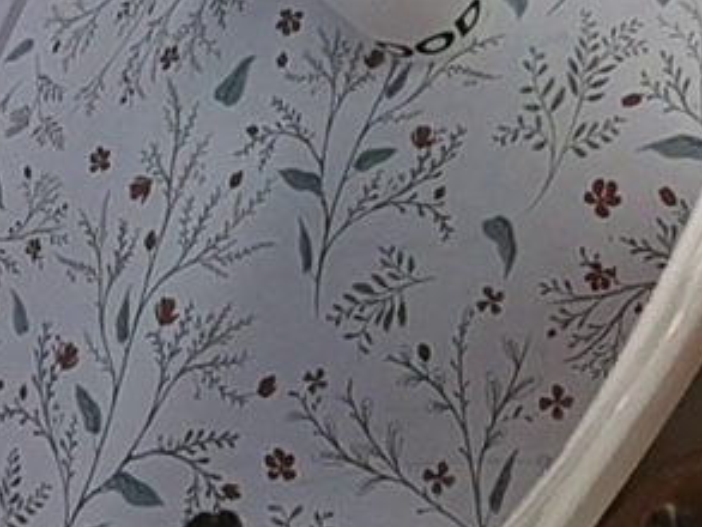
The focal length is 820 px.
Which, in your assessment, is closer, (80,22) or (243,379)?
(243,379)

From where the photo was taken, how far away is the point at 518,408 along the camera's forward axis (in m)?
0.349

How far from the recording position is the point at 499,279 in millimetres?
364

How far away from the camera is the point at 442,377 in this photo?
1.200ft

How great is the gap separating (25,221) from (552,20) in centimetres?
33.8

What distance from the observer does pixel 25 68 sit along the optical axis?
0.520 metres

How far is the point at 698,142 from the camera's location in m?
0.337

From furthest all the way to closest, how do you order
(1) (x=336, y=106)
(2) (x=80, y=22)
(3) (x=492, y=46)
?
(2) (x=80, y=22) → (1) (x=336, y=106) → (3) (x=492, y=46)

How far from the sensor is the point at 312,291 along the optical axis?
1.311 feet

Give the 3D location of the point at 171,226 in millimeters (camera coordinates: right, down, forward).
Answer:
(-99, -19, 442)

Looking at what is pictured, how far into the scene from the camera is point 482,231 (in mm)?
371

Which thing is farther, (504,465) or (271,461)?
(271,461)

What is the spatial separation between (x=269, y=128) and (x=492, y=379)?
177 mm

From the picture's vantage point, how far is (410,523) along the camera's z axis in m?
0.359

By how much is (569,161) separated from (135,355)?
0.817ft

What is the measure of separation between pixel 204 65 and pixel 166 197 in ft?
0.259

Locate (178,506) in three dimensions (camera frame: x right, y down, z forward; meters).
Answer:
(-0.090, 0.127, 0.408)

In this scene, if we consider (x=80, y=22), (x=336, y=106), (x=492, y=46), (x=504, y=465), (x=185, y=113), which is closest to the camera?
(x=504, y=465)

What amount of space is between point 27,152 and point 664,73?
38.8 cm

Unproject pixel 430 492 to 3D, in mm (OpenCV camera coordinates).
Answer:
(34, 103, 358)

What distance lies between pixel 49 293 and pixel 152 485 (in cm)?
13.3

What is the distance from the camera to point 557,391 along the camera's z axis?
13.54 inches

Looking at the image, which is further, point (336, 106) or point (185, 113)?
point (185, 113)
